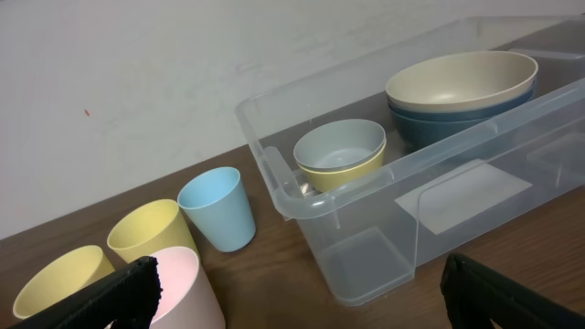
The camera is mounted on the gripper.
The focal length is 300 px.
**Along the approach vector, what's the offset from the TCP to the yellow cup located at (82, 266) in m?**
The yellow cup located at (82, 266) is 0.16 m ahead.

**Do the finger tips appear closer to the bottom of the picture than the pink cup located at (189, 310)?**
No.

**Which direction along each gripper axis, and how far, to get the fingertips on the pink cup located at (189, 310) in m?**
0.08 m to the left, 0.12 m down and 0.08 m forward in the gripper frame.

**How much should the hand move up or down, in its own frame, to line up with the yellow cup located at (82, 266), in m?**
The up/down move of the end effector in its own frame that lines it up with the yellow cup located at (82, 266) is 0.16 m down.

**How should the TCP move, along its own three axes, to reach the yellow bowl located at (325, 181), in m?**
In the end effector's own frame, reaching the yellow bowl located at (325, 181) takes a move of 0.04 m to the right, 0.10 m down and 0.24 m forward.

